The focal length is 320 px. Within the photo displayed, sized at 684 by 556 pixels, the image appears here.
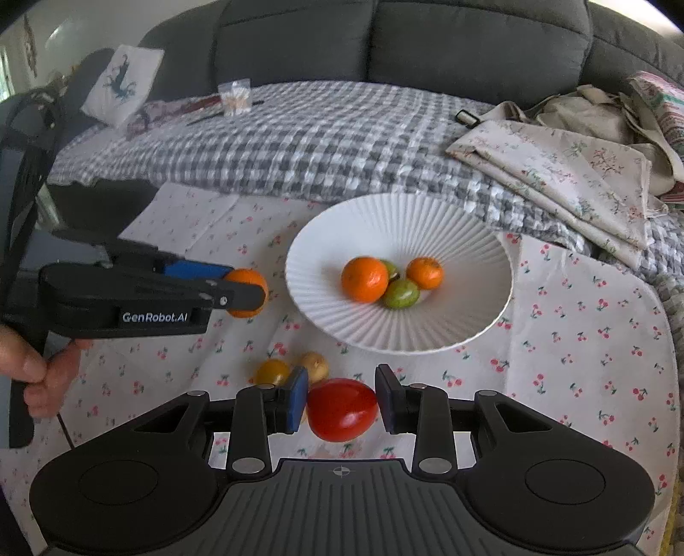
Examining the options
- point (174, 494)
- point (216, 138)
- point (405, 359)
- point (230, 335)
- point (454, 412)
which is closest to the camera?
point (174, 494)

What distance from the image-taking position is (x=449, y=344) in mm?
223

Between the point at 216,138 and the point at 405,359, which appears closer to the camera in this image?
the point at 405,359

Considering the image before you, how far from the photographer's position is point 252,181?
44.6 centimetres

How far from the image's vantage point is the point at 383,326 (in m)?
0.264

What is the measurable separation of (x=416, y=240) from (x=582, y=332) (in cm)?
20.7

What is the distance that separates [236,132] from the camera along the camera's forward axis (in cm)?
48.3

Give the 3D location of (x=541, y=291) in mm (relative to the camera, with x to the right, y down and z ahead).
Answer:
(213, -4, 294)

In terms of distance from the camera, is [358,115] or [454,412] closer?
[454,412]

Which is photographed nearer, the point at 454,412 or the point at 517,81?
the point at 454,412

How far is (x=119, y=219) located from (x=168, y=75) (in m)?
0.873

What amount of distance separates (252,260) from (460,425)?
0.321 metres

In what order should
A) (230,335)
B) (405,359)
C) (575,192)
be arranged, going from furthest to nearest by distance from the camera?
(575,192) → (230,335) → (405,359)

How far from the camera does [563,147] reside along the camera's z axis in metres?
0.384

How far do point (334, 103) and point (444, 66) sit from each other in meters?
0.319

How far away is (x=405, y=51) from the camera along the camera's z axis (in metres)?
0.641

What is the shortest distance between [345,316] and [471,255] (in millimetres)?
147

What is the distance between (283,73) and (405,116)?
53.5 centimetres

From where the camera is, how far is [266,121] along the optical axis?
1.628ft

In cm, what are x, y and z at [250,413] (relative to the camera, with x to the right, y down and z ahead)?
(-2.4, 3.1, 7.7)

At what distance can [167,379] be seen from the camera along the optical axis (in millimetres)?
266

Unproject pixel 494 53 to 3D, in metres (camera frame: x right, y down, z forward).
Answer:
(0.366, -0.584, 0.539)

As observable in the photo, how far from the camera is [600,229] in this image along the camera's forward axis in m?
0.299
